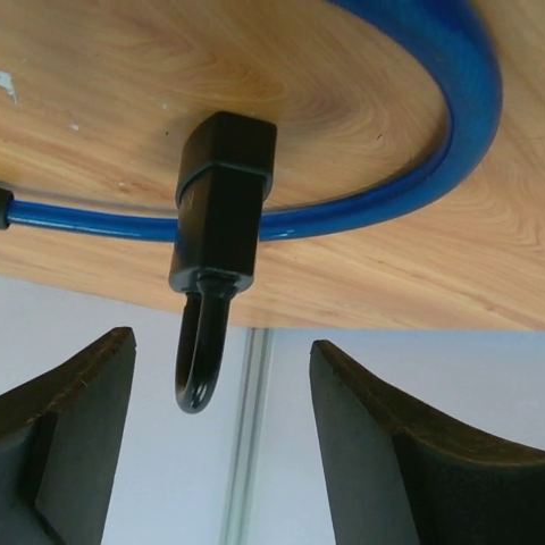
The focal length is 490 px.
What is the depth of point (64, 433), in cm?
8.3
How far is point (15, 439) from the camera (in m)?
0.065
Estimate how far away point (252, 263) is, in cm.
13.8
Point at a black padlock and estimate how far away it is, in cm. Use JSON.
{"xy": [229, 147], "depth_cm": 14.0}
